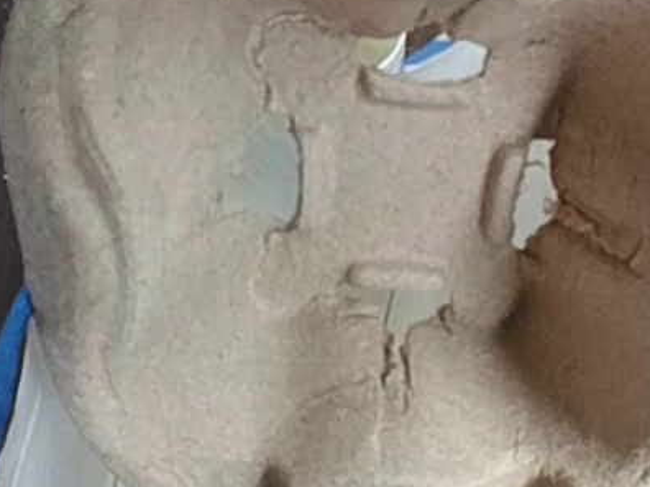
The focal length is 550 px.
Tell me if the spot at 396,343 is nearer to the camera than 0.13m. yes
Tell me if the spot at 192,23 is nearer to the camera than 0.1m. yes
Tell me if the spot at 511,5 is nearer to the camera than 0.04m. no
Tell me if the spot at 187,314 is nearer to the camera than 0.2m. yes
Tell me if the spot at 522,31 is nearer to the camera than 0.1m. yes
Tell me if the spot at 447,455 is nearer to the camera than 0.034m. no
